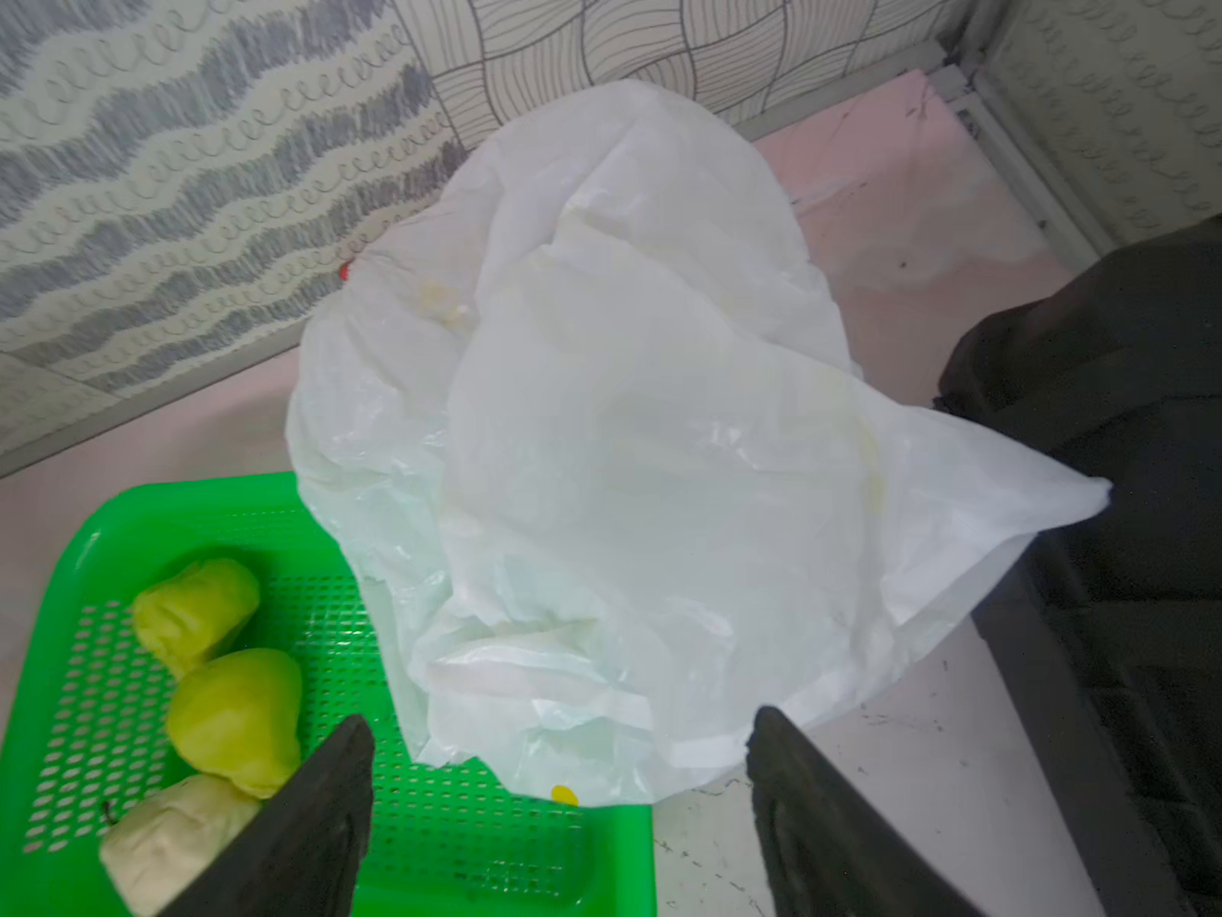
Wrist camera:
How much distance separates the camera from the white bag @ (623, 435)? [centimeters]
approximately 18.1 cm
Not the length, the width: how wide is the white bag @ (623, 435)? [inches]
approximately 11.8 in
